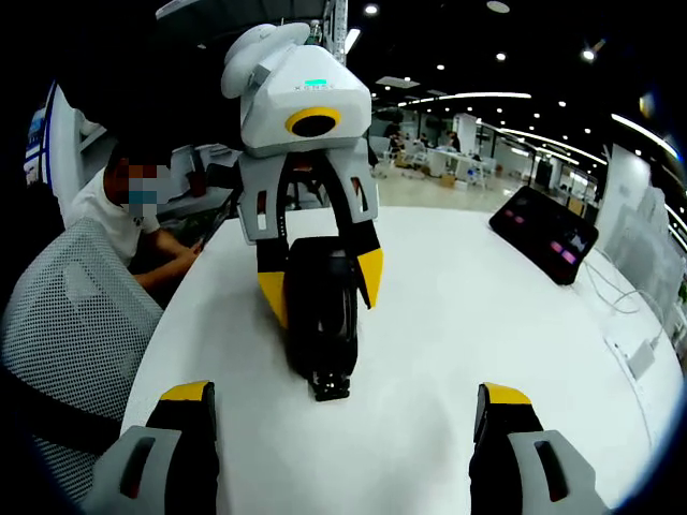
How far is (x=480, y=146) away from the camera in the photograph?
13.505ft

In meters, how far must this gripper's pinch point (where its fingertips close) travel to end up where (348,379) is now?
0.028

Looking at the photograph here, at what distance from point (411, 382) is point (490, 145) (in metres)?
6.052

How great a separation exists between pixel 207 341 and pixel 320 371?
0.388ft

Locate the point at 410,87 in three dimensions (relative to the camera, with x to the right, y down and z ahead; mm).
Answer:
(1468, -4280, 3761)

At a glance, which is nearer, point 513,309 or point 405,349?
point 405,349

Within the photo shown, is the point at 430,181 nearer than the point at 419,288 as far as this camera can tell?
No

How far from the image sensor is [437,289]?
0.811 ft

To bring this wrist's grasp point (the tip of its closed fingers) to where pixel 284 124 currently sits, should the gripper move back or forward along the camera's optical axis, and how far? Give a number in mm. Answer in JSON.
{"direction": "back", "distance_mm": 33}

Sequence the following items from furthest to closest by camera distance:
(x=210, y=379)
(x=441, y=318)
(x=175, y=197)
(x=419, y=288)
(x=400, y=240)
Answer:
(x=175, y=197), (x=400, y=240), (x=419, y=288), (x=441, y=318), (x=210, y=379)

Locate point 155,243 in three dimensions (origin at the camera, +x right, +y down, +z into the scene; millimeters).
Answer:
(-781, -126, 680)

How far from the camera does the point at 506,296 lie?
9.27 inches

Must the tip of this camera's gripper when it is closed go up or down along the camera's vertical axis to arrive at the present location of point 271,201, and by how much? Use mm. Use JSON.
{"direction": "up", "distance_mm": 111}

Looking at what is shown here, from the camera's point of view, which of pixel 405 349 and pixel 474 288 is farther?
pixel 474 288

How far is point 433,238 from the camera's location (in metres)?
0.356

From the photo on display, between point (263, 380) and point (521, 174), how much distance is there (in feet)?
19.456

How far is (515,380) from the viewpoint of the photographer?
5.63 inches

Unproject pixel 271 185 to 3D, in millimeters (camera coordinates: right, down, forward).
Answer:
(-51, -61, 141)

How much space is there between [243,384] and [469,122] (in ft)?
19.459

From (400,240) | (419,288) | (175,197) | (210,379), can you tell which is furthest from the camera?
(175,197)

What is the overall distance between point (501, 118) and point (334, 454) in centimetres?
640.5

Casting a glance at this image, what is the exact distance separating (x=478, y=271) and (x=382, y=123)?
5495 millimetres

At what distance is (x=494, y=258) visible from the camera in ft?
1.027

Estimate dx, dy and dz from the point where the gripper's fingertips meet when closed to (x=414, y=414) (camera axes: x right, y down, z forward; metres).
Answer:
(0.044, 0.037, 0.007)

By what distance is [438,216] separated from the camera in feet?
1.487

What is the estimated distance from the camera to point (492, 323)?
20.0 cm

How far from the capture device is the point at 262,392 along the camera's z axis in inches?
5.74
